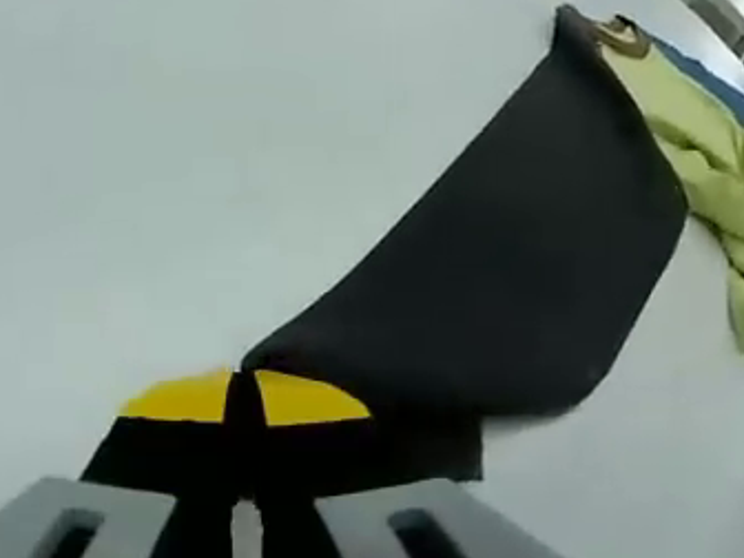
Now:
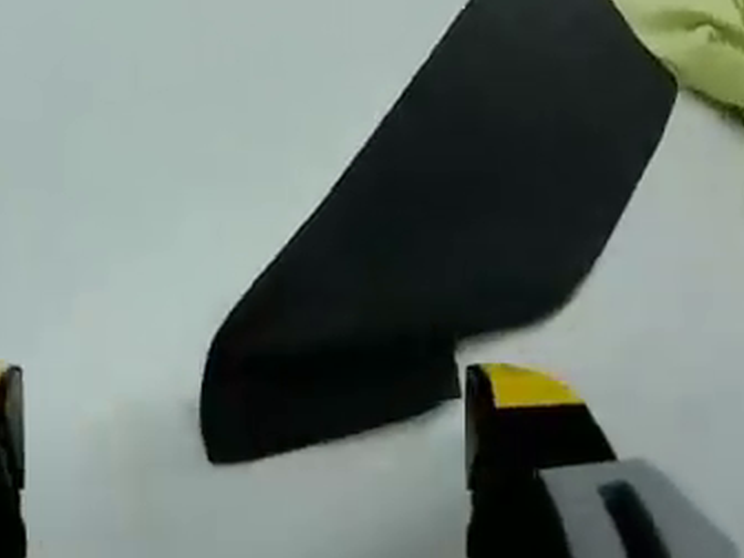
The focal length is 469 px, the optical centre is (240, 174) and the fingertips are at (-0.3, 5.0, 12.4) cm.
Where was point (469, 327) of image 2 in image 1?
[492, 408]
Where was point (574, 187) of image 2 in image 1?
[593, 288]
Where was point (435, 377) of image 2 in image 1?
[455, 452]
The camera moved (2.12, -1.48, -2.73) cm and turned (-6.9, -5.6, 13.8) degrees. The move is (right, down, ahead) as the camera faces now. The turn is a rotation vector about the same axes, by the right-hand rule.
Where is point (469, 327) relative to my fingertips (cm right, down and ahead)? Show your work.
Same point in image 1: (492, 408)
Lens distortion: too large to triangulate
Estimated depth ≈ 14.9 cm
Right of the camera ≈ 8.3 cm
Down from the camera ≈ 5.6 cm
Offset = (right, down, depth) − fingertips = (8.3, 5.6, 14.9) − (-0.3, 5.0, 12.4) = (8.6, 0.6, 2.5) cm
Between the fingers? no
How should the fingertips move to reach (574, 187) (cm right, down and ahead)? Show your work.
Same point in image 1: (593, 288)
Lens distortion: too large to triangulate
Estimated depth ≈ 17.1 cm
Right of the camera ≈ 15.0 cm
Down from the camera ≈ 0.6 cm
Offset = (right, down, depth) − fingertips = (15.0, 0.6, 17.1) − (-0.3, 5.0, 12.4) = (15.3, -4.4, 4.7) cm
Between the fingers? no
